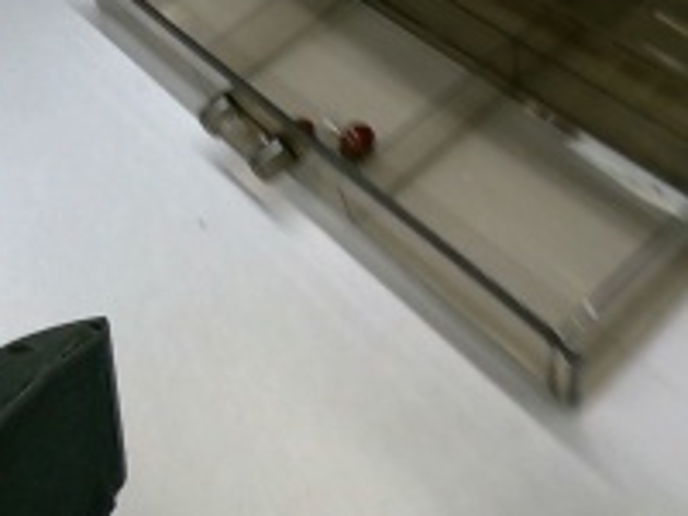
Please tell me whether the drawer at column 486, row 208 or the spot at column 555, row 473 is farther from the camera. The drawer at column 486, row 208
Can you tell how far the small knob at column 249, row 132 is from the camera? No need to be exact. Approximately 8 inches
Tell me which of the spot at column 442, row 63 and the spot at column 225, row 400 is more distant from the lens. The spot at column 442, row 63
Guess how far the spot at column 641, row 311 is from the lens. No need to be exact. Approximately 7 inches
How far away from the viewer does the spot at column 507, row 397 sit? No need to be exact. Approximately 7 inches
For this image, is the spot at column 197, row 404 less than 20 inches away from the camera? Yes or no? Yes
